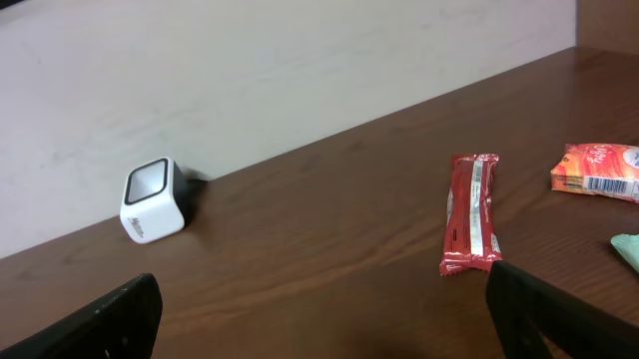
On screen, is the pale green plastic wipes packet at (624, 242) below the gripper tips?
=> No.
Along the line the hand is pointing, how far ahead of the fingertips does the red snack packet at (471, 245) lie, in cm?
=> Approximately 16 centimeters.
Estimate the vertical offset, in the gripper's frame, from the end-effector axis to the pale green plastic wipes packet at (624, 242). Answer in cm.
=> Down by 7 centimeters.
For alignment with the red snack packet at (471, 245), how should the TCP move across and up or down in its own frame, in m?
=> Right by 0.13 meters; down by 0.10 meters.
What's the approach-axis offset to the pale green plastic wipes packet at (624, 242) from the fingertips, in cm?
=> Approximately 13 centimeters.
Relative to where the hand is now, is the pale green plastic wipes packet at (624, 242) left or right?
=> Right.
